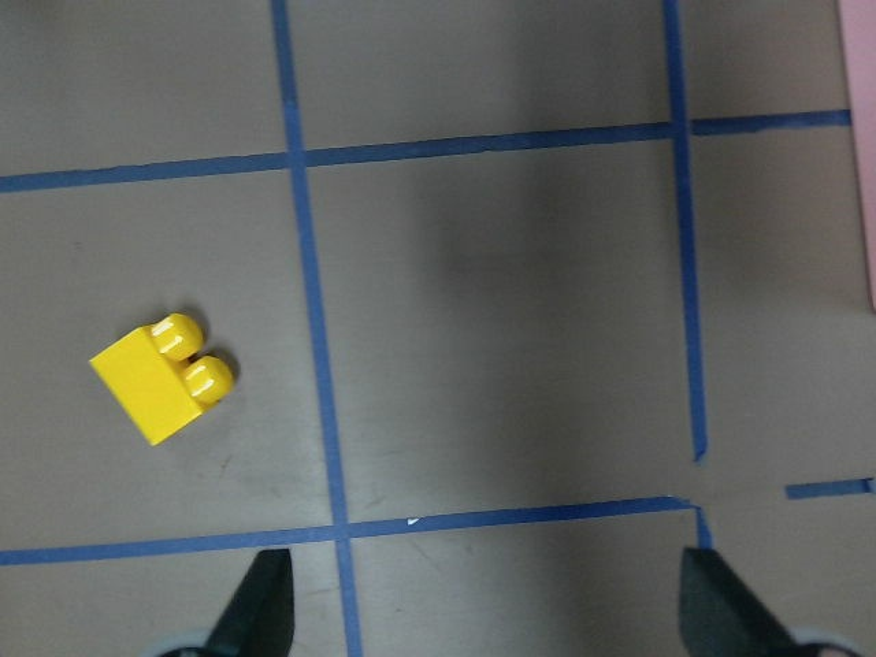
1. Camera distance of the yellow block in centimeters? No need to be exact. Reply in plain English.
The camera is 38cm from the yellow block.
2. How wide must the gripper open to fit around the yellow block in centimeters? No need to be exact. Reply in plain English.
I'd say 6cm.
